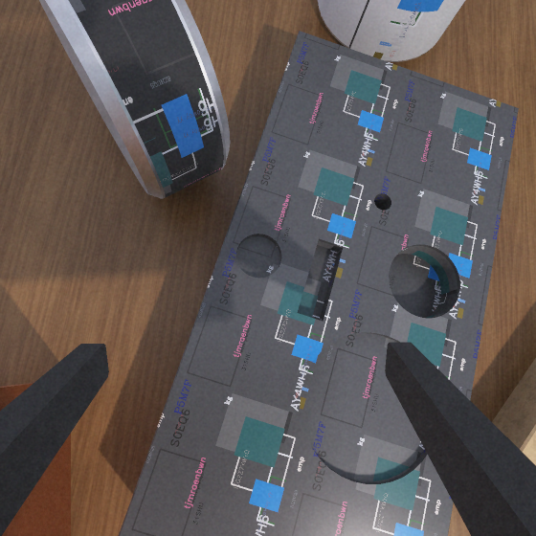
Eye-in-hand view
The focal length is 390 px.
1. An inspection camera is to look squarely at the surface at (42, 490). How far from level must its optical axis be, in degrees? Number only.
0
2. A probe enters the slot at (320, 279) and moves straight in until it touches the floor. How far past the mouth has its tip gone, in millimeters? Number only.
7
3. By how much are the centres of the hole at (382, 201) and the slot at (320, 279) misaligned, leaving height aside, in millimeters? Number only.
43
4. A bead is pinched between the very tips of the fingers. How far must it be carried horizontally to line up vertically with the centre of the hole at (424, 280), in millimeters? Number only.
78
